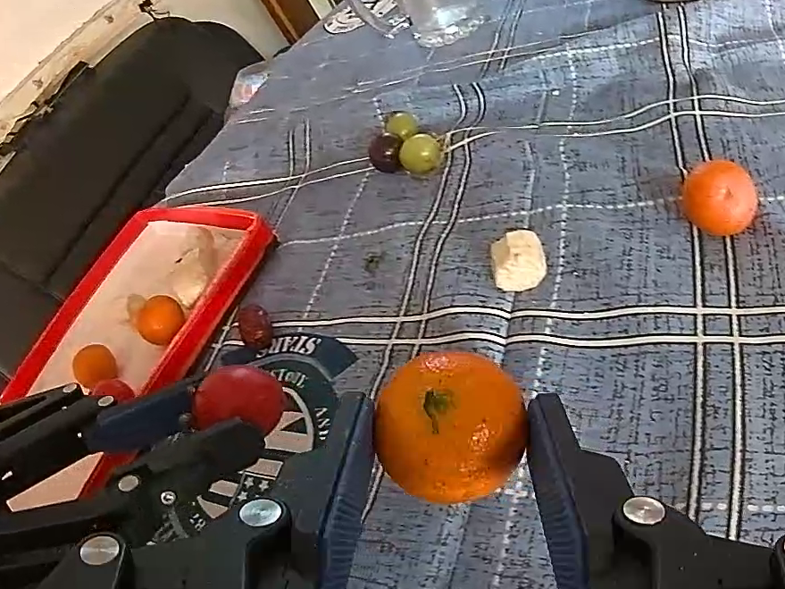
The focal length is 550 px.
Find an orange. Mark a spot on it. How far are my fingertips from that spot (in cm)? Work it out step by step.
Where the fingertips would meet: at (451, 417), depth ≈ 12.9 cm
Orange: at (451, 425), depth ≈ 10.8 cm
Ahead = object depth - fingertip depth = 10.8 - 12.9 = -2.1 cm
Right of the fingertips ≈ 0.0 cm
Down from the fingertips ≈ -0.4 cm
Total distance = √(ahead² + right² + down²) = √((-2.1)² + 0.0² + (-0.4)²) = 2.1 cm
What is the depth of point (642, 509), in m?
0.077
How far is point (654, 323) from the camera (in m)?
0.224
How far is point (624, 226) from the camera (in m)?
0.269
